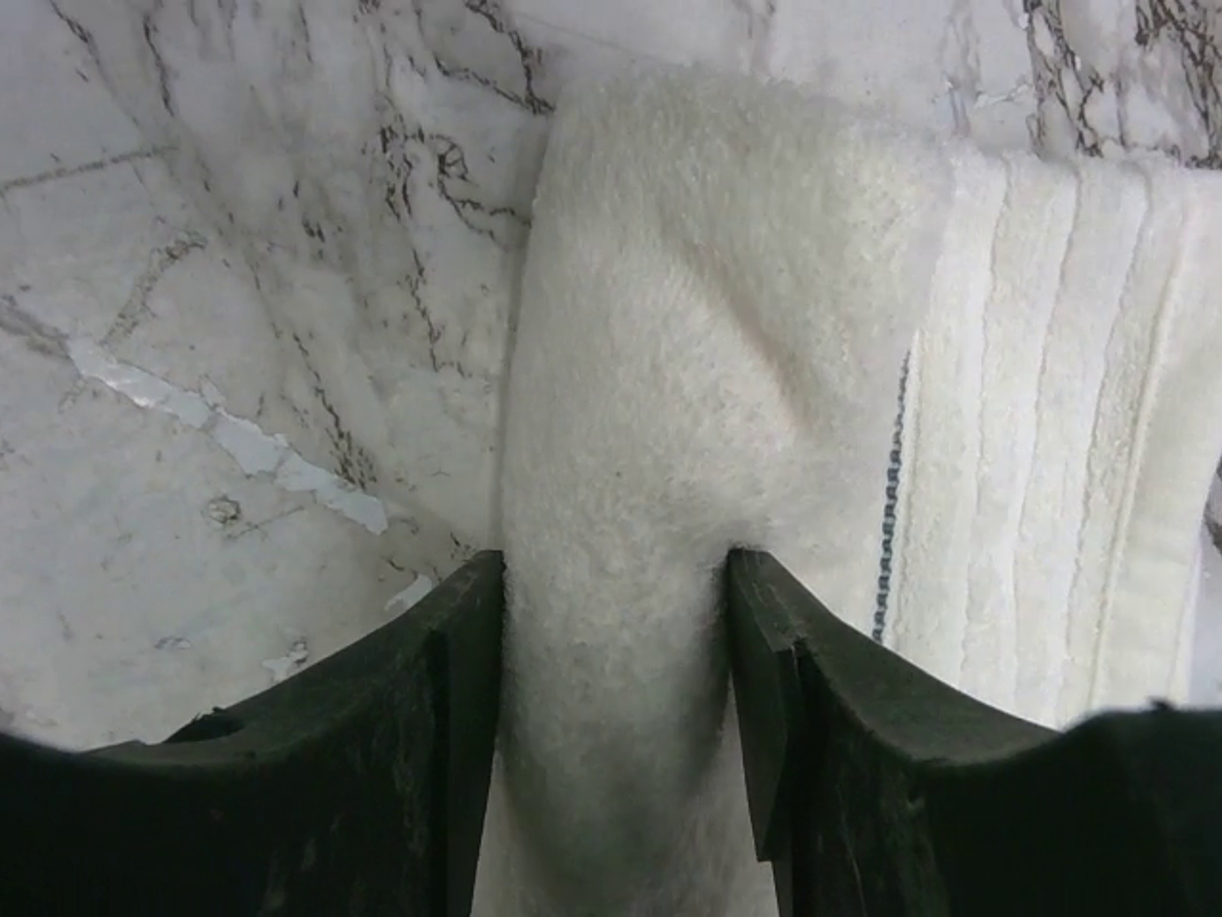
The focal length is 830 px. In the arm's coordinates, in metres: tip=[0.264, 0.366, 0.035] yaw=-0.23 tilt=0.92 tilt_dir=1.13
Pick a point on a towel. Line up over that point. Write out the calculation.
Towel: at (774, 237)
Going straight down, the gripper lands at: (621, 566)
Gap right in the picture ~ 0.018 m
Gap up in the picture ~ 0.053 m
Picture right, in the arm's axes = (cos(yaw), sin(yaw)) = (cos(-0.23), sin(-0.23)) = (0.974, -0.228)
Picture up, in the arm's axes = (-sin(yaw), cos(yaw)) = (0.228, 0.974)
Move = gap right * picture right + gap up * picture up = 0.018 * (0.974, -0.228) + 0.053 * (0.228, 0.974) = (0.030, 0.048) m
Goal = tip + move = (0.264, 0.366) + (0.030, 0.048) = (0.294, 0.414) m
Length of the move = sqrt(0.030**2 + 0.048**2) = 0.057 m
Lined up to begin with (within 0.02 m)? 0.057 >= 0.02, so no
